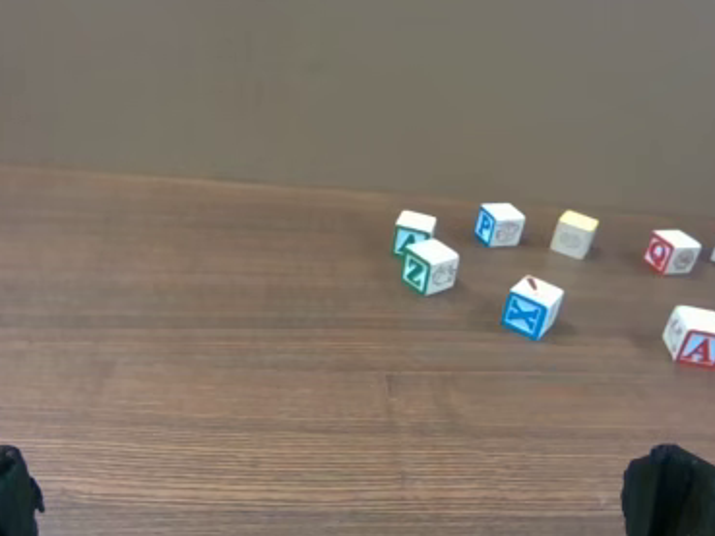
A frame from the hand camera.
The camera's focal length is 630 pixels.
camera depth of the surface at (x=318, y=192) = 61.0 cm
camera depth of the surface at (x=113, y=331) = 38.9 cm
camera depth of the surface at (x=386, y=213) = 59.0 cm
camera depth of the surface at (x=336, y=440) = 33.8 cm
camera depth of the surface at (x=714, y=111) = 62.0 cm
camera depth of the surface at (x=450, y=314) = 45.8 cm
